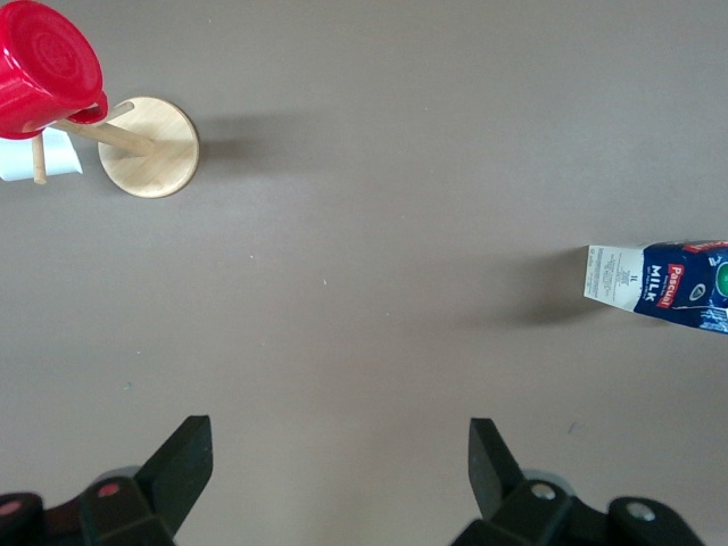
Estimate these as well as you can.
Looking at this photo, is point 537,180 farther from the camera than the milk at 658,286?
Yes.
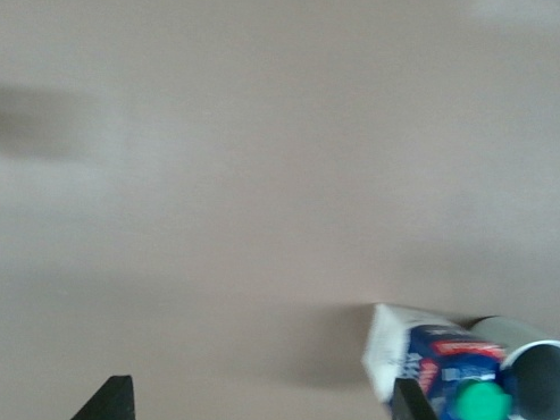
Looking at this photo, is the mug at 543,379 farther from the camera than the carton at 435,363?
Yes.
